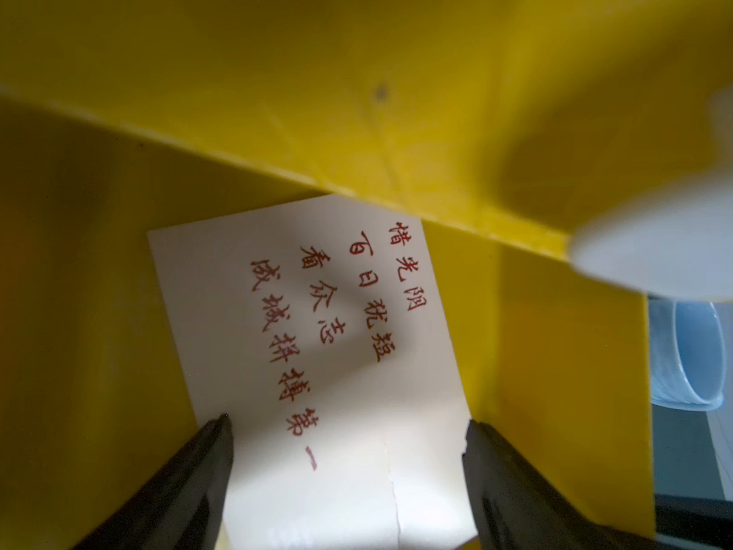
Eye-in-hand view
For the point at column 543, row 439 and the point at column 107, row 398, which is farther from the camera? Reply in plain English.

The more distant is the point at column 543, row 439.

For the log: distance between the point at column 197, row 427 and the point at column 294, row 452, in centimeters? Reply in plain English.

approx 3.2 cm

What's the z-distance of the point at column 209, row 395 from the camera, in centimeters? Reply in plain English.

Approximately 9.4 cm.

Camera distance of the point at column 109, row 241, in centimeters? Reply in plain English.

Estimated at 8.5 cm.

